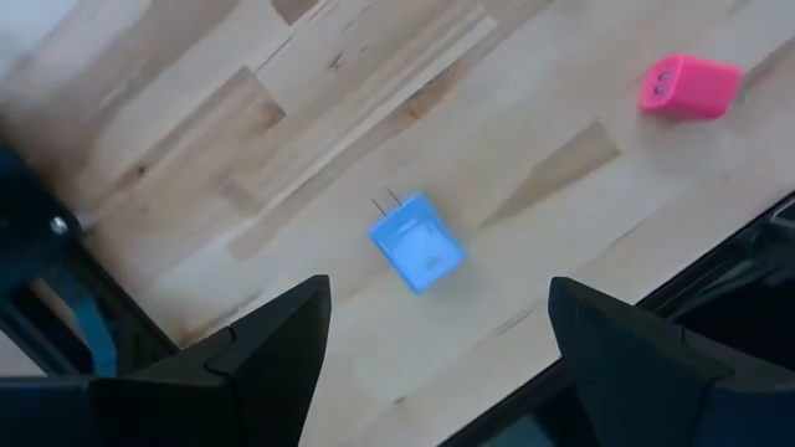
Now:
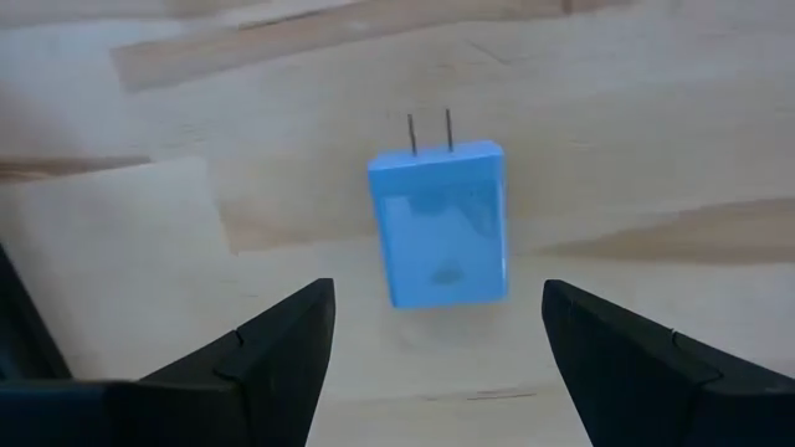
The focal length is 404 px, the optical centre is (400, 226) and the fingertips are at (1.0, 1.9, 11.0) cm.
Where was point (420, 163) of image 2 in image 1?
[389, 217]
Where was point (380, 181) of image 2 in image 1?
[375, 234]
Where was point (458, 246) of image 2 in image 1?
[429, 246]
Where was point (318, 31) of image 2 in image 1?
[314, 186]
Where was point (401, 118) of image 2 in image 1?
[369, 202]
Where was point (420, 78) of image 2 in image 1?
[368, 180]
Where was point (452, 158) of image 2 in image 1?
[402, 207]
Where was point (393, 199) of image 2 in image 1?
[385, 239]
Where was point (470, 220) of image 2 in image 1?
[426, 231]
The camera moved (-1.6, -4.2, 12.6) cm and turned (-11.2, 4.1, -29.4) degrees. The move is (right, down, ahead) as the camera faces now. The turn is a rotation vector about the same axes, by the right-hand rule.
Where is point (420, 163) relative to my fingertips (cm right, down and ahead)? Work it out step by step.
Match in image 1: (389, 217)
Lens distortion: small
Without the rotation = (389, 217) rotated by (11.2, -4.1, 29.4) degrees = (387, 128)
Disparity in y = 128 - 163 = -35 px
Pixels from centre = 128 - 226 = -98 px
Depth = (focal length · move down - pixels from centre · move ahead) / disparity = (404 · (-4.2) - (-98) · 12.6) / (-35) = (-1696.8 - (-1234.8)) / (-35) = -462 / (-35) = 13.2 cm
Right of the camera = (x - centre x) · depth / focal length = (420 - 400) · 13.2 / 404 = 0.7 cm
Down from the camera = (y - centre y) · depth / focal length = (163 - 226) · 13.2 / 404 = -2.1 cm
From the fingertips = (right, down, depth) - fingertips = (0.7, -2.1, 13.2) - (1.0, 1.9, 11.0) = (-0.3, -4.0, 2.2) cm
If I closed now, would that point be between the fingertips? no
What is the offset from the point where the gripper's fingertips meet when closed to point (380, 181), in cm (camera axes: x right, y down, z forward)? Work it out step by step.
Match in image 1: (375, 234)
Lens distortion: small
Without the rotation = (375, 234) rotated by (11.2, -4.1, 29.4) degrees = (366, 136)
Disparity in y = 136 - 181 = -45 px
Pixels from centre = 136 - 226 = -90 px
Depth = (focal length · move down - pixels from centre · move ahead) / disparity = (404 · (-4.2) - (-90) · 12.6) / (-45) = (-1696.8 - (-1134)) / (-45) = -562.8 / (-45) = 12.5 cm
Right of the camera = (x - centre x) · depth / focal length = (380 - 400) · 12.5 / 404 = -0.6 cm
Down from the camera = (y - centre y) · depth / focal length = (181 - 226) · 12.5 / 404 = -1.4 cm
From the fingertips = (right, down, depth) - fingertips = (-0.6, -1.4, 12.5) - (1.0, 1.9, 11.0) = (-1.6, -3.3, 1.5) cm
If I closed now, would that point be between the fingertips? no
